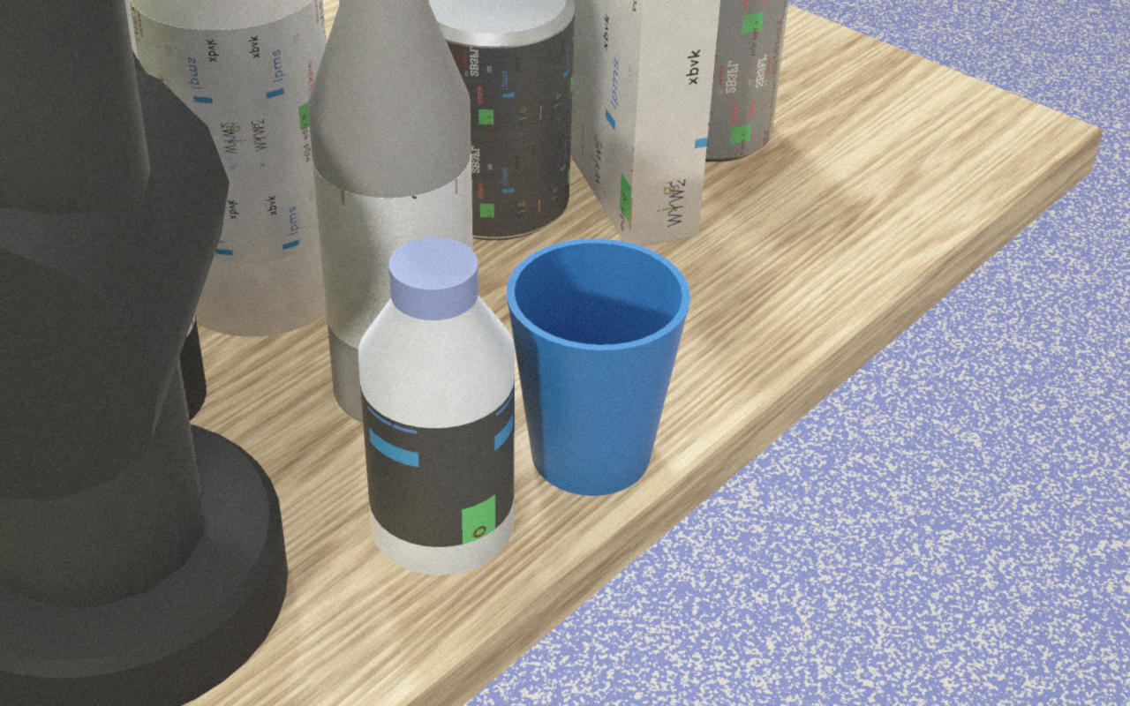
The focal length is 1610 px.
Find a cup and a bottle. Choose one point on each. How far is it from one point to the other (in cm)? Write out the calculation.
Cup: at (591, 385), depth ≈ 58.8 cm
Bottle: at (438, 414), depth ≈ 55.0 cm
Offset in the image plane ≈ 5.4 cm
Depth offset = 58.8 − 55.0 = 3.8 cm
Distance = √(offset in the image plane² + depth offset²) = √(5.4² + 3.8²) = 6.6 cm
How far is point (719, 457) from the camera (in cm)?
66.6
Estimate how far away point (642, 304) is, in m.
0.632
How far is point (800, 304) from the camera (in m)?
0.734
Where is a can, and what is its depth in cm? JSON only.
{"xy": [515, 108], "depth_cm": 71.8}
